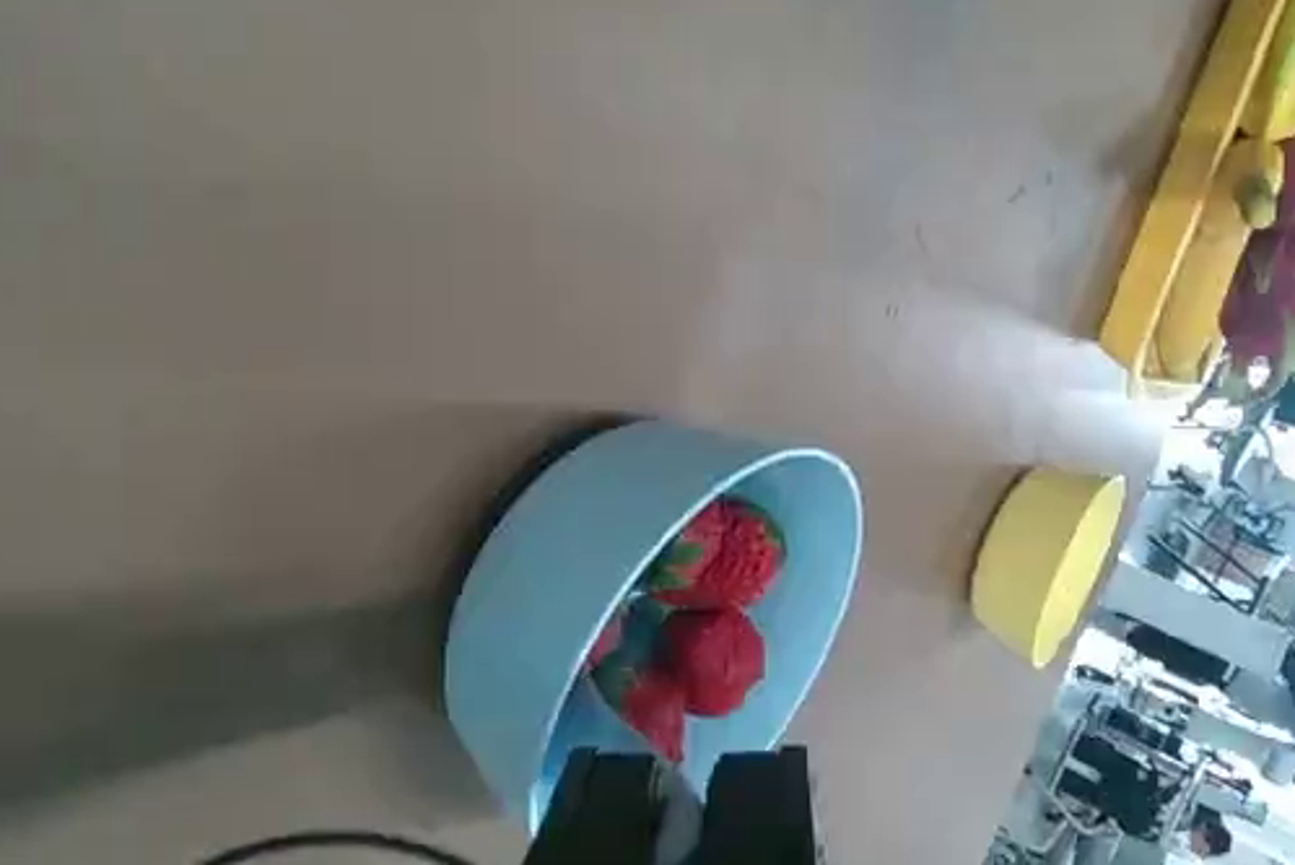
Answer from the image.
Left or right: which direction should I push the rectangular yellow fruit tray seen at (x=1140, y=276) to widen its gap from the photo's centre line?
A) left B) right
B
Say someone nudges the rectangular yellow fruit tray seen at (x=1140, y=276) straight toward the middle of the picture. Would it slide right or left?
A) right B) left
B
